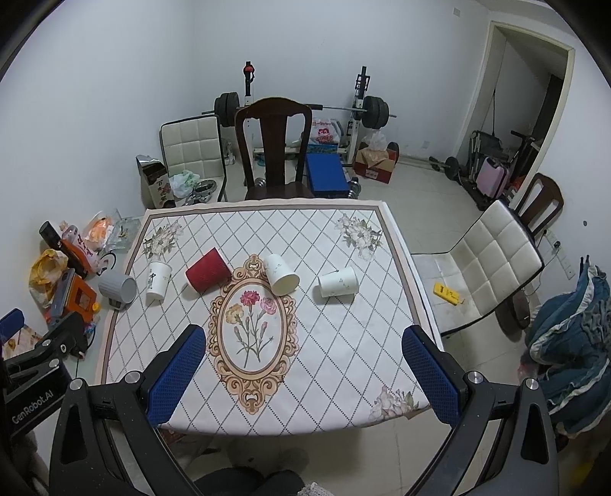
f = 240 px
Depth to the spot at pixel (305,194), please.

I'd estimate 1.39 metres.

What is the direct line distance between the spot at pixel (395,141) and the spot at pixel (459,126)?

I get 0.95 metres.

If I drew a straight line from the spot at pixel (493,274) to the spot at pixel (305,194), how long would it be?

It comes to 1.12 metres.

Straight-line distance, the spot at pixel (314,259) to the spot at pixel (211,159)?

Estimated: 1.09 metres.

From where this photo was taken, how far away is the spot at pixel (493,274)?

Around 0.80 metres.

